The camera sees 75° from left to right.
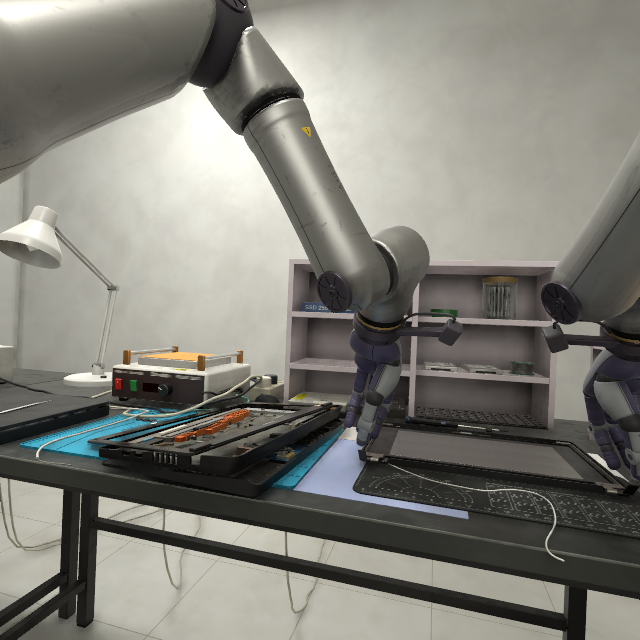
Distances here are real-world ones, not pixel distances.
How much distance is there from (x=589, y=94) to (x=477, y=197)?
0.604 meters

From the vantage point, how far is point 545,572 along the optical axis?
0.386 metres

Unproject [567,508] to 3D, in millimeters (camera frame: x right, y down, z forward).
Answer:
(281, 214, 469)

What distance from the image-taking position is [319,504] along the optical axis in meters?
0.460

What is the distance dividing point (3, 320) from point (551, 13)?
332.2 cm

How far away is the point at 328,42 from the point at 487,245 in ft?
4.255

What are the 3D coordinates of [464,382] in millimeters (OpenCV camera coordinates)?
(351, 152, 1003)

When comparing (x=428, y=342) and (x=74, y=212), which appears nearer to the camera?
(x=428, y=342)

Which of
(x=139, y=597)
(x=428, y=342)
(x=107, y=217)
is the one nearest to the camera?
(x=428, y=342)

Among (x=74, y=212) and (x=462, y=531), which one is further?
(x=74, y=212)

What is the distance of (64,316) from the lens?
99.14 inches

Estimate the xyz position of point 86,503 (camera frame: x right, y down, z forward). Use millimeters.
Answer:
(-702, 552, 1241)

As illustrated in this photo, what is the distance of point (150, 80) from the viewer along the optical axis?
12.04 inches

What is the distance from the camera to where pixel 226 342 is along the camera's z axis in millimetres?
2218

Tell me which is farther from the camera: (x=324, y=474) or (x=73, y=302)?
(x=73, y=302)

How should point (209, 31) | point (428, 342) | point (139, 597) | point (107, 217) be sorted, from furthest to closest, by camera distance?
1. point (107, 217)
2. point (139, 597)
3. point (428, 342)
4. point (209, 31)

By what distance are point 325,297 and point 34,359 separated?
110.65 inches

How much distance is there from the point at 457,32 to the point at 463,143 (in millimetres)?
520

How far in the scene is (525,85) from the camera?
6.008 feet

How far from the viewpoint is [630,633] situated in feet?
4.303

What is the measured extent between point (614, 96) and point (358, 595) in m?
2.219

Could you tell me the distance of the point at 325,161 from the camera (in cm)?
41.1

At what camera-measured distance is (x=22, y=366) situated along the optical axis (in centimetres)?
260.5
